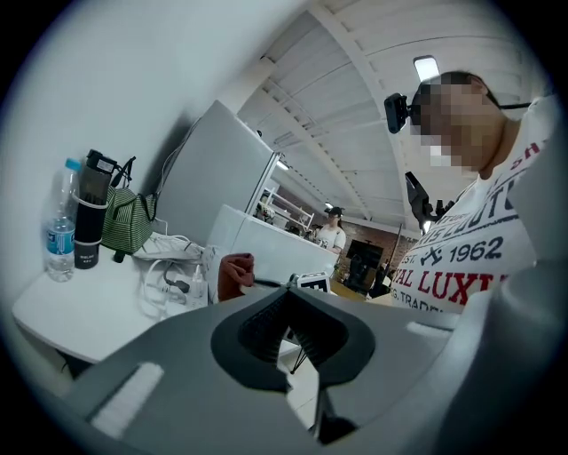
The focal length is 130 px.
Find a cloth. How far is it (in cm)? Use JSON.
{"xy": [233, 274], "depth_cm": 23.2}
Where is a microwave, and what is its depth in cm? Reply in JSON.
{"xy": [258, 249], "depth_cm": 31.8}
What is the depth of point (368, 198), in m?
3.712
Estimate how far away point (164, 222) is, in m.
0.528
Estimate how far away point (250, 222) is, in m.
0.296
